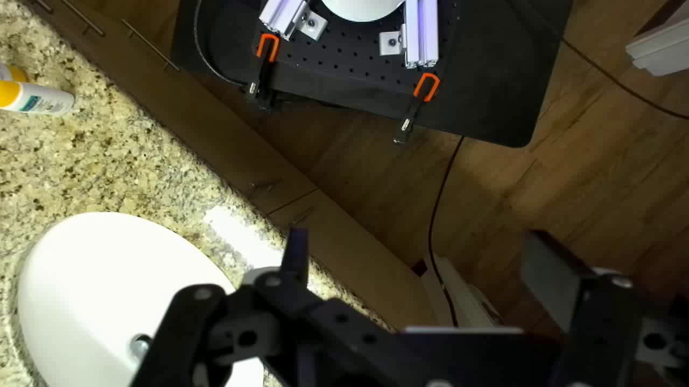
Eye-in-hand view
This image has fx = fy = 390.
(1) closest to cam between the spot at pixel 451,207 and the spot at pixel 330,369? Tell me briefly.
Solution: the spot at pixel 330,369
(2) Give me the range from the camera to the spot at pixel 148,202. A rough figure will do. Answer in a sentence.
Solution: I'd estimate 56 centimetres.
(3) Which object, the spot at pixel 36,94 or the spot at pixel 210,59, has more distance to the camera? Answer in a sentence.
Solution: The farther one is the spot at pixel 210,59.
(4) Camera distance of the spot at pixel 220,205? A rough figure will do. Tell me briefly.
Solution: 55 centimetres, roughly.
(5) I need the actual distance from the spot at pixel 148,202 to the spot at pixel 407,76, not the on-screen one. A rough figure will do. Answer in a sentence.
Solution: I'd say 42 centimetres.
